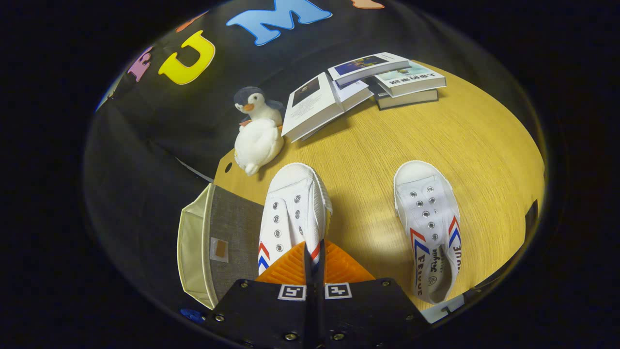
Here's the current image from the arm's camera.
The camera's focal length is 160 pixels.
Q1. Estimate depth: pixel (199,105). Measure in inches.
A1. about 21.3 in

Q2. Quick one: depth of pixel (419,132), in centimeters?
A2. about 25.9 cm

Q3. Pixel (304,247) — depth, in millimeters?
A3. about 122 mm

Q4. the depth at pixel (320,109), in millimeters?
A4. about 317 mm

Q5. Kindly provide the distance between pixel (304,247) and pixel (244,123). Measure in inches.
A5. about 18.9 in

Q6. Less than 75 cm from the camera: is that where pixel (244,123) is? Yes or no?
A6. yes

